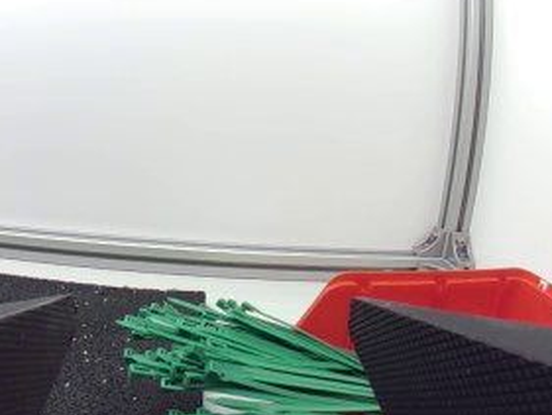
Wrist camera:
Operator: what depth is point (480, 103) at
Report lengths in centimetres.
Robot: Somewhere near 60 cm.
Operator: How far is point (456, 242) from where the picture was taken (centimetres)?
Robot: Approximately 64 cm.
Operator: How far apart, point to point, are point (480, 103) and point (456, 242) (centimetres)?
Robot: I get 21 cm.
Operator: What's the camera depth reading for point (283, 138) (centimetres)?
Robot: About 62 cm from the camera.
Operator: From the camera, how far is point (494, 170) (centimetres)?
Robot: The camera is 59 cm from point (494, 170).
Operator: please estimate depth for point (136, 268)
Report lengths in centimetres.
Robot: Approximately 59 cm.
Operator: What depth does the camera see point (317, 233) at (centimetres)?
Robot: It's roughly 66 cm from the lens.
